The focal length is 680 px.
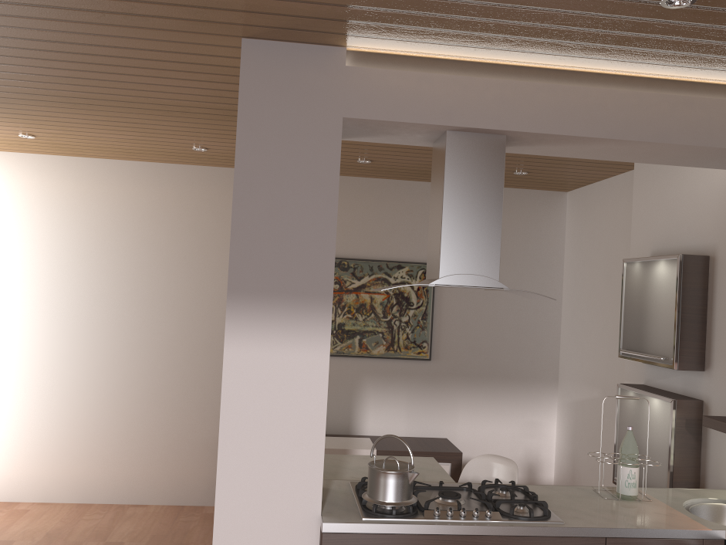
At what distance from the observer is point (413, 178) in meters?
5.55

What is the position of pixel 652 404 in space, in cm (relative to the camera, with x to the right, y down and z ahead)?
(158, 72, 374)

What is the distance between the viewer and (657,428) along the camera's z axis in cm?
367

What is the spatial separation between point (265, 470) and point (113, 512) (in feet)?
10.4

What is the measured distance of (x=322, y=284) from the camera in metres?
2.61

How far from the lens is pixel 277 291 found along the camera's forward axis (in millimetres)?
2594

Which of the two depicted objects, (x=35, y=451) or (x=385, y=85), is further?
(x=35, y=451)

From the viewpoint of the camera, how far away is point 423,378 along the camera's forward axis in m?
5.63

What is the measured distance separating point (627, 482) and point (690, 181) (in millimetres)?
1739

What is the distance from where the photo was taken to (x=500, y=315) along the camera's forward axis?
572cm

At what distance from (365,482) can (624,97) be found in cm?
192

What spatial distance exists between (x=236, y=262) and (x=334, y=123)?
65 centimetres

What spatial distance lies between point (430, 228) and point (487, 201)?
291mm

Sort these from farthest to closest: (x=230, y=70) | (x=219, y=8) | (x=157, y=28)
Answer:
(x=230, y=70) → (x=157, y=28) → (x=219, y=8)

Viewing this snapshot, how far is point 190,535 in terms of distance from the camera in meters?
4.76

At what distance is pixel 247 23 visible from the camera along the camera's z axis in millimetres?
2453

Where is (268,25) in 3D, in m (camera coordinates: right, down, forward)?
(-0.34, -0.89, 2.46)

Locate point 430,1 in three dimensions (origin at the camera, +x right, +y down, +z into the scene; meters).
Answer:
(0.22, -0.86, 2.20)

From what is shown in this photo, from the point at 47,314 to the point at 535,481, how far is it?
417 centimetres

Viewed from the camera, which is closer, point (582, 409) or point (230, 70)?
point (230, 70)

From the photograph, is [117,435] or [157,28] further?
[117,435]

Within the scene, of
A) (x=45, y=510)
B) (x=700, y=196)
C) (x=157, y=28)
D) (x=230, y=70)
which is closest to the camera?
(x=157, y=28)

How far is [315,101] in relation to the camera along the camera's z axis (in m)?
2.63
